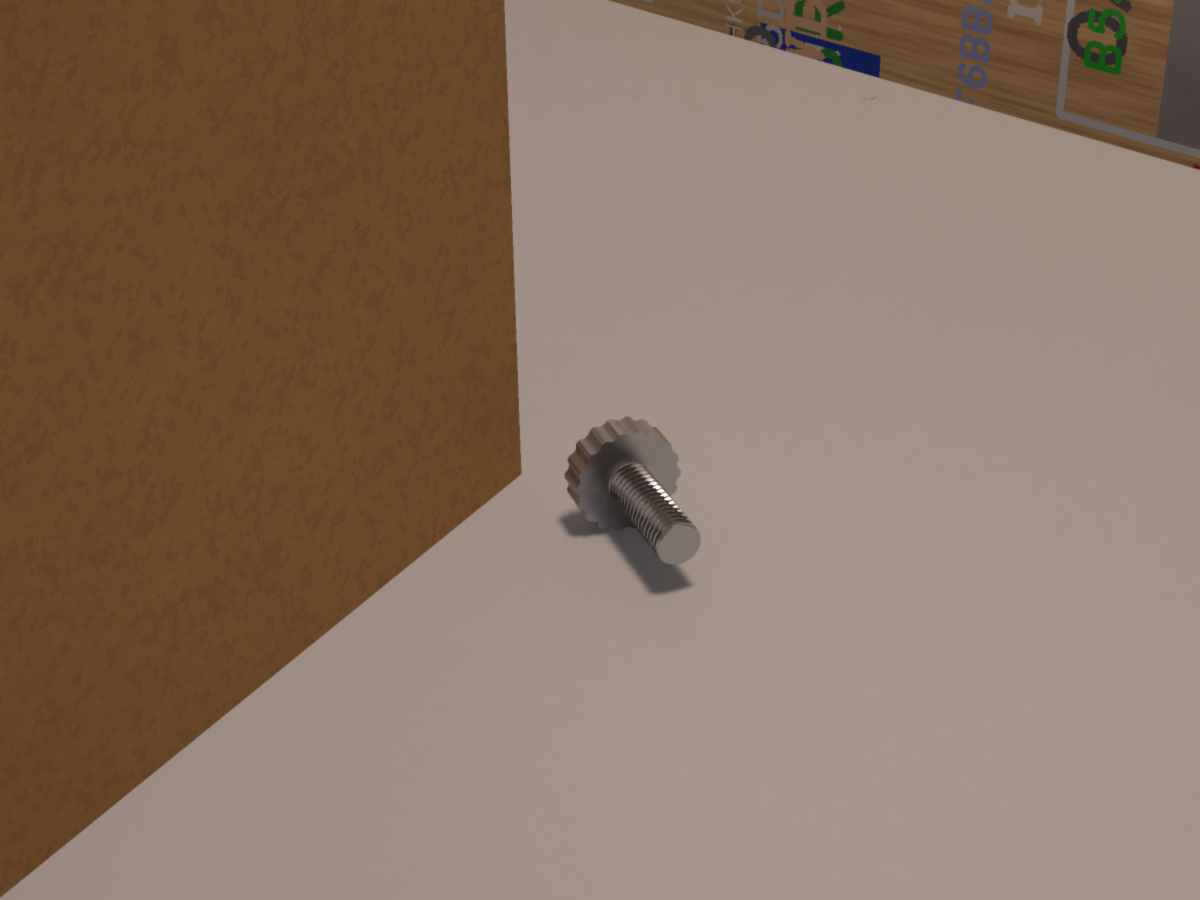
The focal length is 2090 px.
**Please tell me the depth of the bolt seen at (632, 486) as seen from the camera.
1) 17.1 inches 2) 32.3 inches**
1)

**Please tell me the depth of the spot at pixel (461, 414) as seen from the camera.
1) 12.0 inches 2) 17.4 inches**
2)

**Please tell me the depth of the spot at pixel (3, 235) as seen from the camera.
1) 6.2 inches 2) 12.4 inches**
2)

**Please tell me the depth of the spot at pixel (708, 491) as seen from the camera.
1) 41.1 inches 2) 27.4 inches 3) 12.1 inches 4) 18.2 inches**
4)

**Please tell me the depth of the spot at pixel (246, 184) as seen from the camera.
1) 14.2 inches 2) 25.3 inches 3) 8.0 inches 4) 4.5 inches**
1)

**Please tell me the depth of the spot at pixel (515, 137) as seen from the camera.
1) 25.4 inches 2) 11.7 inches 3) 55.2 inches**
1)

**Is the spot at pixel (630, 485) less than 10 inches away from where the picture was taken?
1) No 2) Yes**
1)

